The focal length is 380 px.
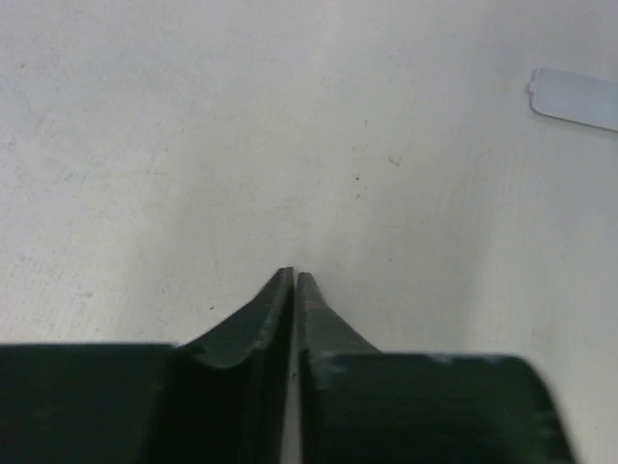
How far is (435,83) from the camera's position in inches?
7.30

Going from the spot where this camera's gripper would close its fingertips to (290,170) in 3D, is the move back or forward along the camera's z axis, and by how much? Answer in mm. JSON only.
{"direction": "forward", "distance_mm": 20}

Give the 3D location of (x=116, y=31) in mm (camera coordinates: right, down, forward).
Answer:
(-96, -103, 190)

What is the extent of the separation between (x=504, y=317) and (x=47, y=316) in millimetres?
182

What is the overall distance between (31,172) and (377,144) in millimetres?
154

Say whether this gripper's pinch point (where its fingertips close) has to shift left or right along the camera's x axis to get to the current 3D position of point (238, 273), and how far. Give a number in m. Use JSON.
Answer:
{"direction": "left", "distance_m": 0.023}

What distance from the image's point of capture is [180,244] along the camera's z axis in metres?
0.157

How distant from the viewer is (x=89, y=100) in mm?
177

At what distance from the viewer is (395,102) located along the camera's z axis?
18.1cm

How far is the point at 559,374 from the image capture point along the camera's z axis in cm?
14.6

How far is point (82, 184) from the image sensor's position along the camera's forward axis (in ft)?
0.539

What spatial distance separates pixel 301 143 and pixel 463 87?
86 mm

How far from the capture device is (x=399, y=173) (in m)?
0.170

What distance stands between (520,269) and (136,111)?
0.185m

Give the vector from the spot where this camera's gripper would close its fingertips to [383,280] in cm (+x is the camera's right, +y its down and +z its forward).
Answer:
(3.6, 0.1, 0.6)

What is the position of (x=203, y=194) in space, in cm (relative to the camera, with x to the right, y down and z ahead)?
(-4.5, -1.8, 16.4)

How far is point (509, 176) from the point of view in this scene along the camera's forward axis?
6.75 inches

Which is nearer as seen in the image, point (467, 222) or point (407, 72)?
point (467, 222)

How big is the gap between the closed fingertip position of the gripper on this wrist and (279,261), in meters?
0.012

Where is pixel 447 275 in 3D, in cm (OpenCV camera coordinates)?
(5.8, 1.6, 15.7)

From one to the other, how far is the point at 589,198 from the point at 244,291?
158mm

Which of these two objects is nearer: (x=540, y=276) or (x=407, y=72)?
(x=540, y=276)

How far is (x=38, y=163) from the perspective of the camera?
16.7 centimetres

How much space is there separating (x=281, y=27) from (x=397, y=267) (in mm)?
135
